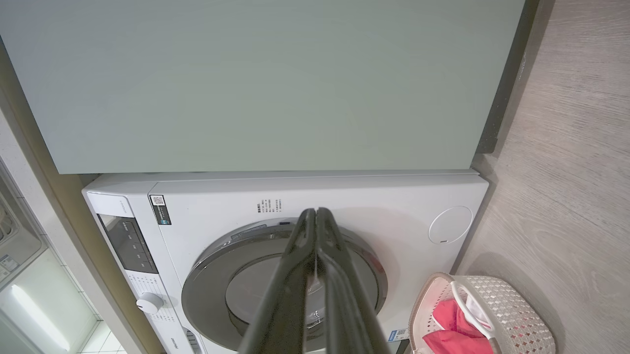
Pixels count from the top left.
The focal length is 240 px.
Prompt: At which pixel can you see the machine, and how far away, in cm? If something is missing from the image, reply N/A.
Response: (344, 196), 50.6cm

Prompt: How much distance separates the camera from the spot at (407, 100)?
Response: approx. 44.1cm

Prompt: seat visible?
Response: no

